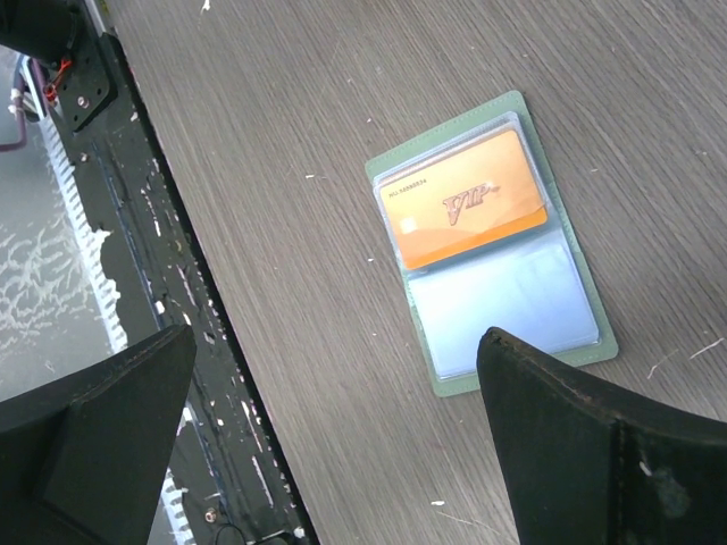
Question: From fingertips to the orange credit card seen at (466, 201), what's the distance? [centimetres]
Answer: My estimate: 16.2 cm.

